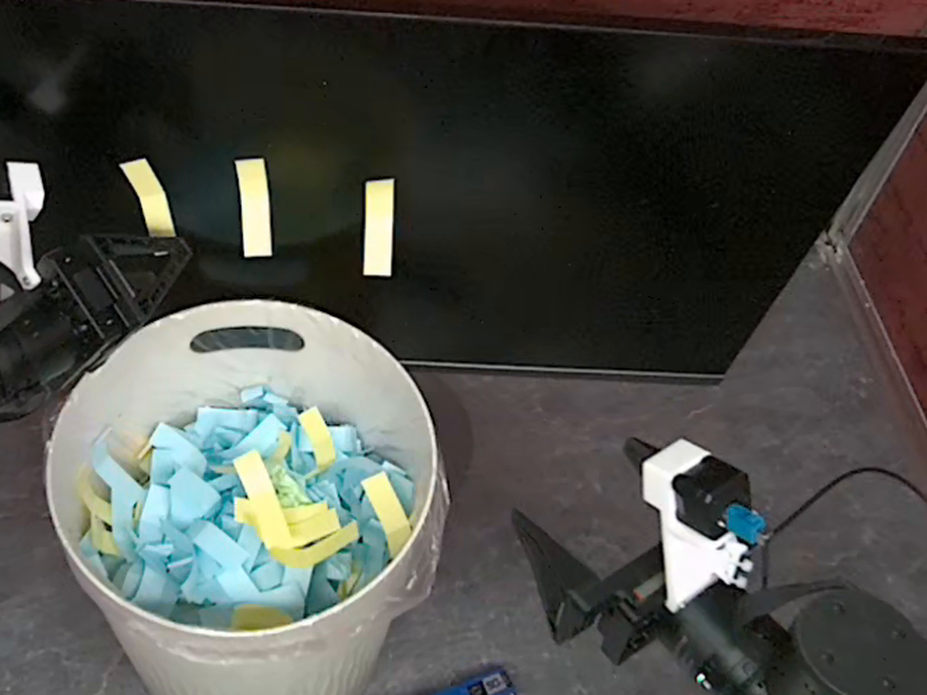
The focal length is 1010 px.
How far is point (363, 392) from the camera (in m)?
0.752
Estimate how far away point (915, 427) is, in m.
1.112
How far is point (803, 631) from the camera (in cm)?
48.1
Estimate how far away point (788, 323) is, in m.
1.145
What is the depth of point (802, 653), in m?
0.477
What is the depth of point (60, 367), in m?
0.621
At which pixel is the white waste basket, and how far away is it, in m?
(313, 683), 0.712 m
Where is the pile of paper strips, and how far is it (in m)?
(254, 510), 0.717 m
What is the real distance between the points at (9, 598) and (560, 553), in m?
0.546
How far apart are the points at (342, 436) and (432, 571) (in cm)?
14.9
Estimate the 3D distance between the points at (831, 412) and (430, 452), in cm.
60.3
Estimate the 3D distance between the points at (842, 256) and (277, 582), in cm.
92.5
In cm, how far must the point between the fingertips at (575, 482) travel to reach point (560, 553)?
7.1
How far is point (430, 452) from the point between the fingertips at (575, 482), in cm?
9.5
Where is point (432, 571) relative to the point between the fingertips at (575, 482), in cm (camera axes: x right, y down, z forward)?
-9.1, 6.3, 1.9
